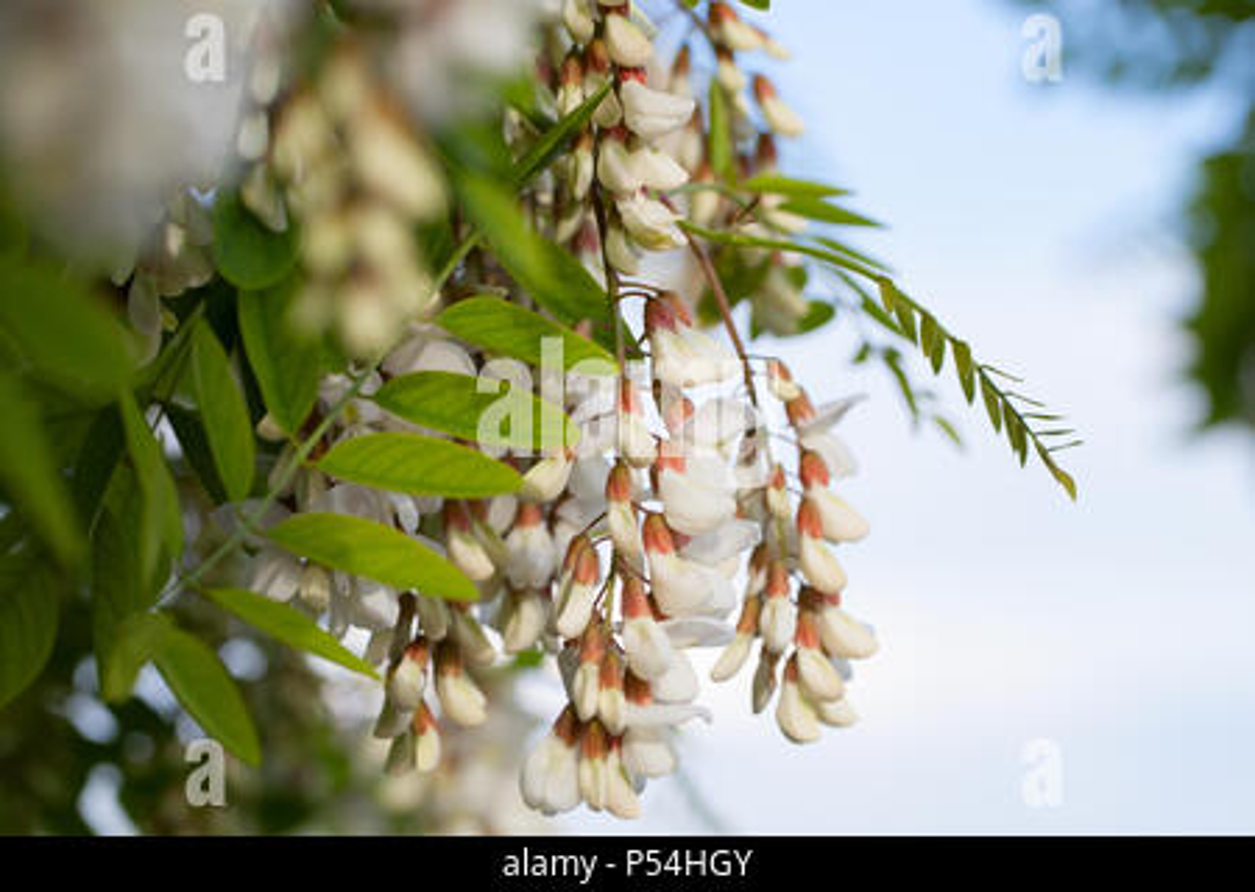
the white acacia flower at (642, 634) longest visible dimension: 2.0 cm.
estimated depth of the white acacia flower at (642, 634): 39.8 cm.
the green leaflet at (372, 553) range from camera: 35.6 cm.
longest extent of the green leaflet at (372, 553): 3.7 cm.
